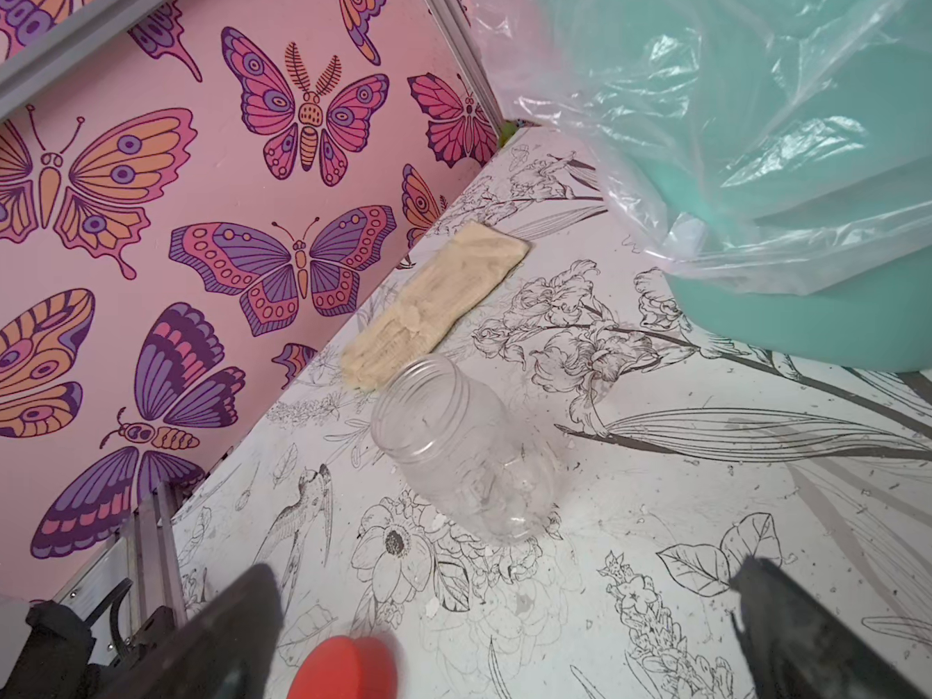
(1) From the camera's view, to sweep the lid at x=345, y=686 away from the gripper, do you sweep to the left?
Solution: yes
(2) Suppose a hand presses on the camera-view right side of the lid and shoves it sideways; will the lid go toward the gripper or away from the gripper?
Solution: away from the gripper
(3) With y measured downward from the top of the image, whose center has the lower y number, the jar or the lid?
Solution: the jar
